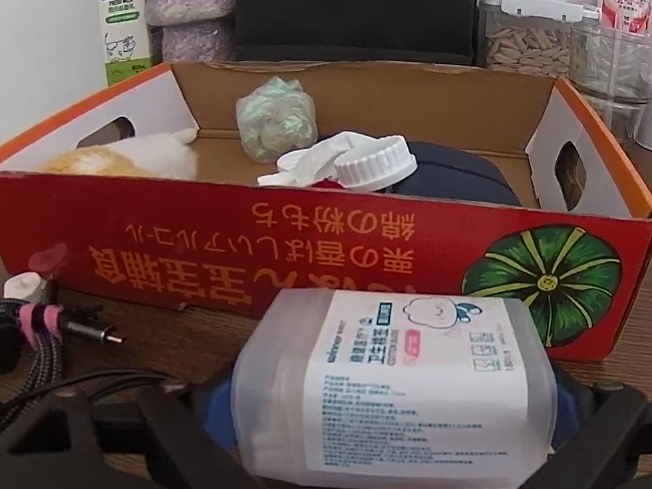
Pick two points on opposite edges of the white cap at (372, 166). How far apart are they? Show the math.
Actual size ≈ 3.8 cm
Endpoints: (337, 180), (410, 152)
Apparent size = √((410 − 337)² + (180 − 152)²) = 78 px
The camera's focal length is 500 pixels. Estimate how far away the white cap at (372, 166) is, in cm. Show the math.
Depth = focal length × actual size / apparent size = 500 × 3.8 / 78 = 24.4 cm
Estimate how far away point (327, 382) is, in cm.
10.1
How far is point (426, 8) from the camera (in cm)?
43.7
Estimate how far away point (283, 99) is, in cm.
34.6
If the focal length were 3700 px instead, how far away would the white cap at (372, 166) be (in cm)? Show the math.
Depth = focal length × actual size / apparent size = 3700 × 3.8 / 78 = 180.3 cm
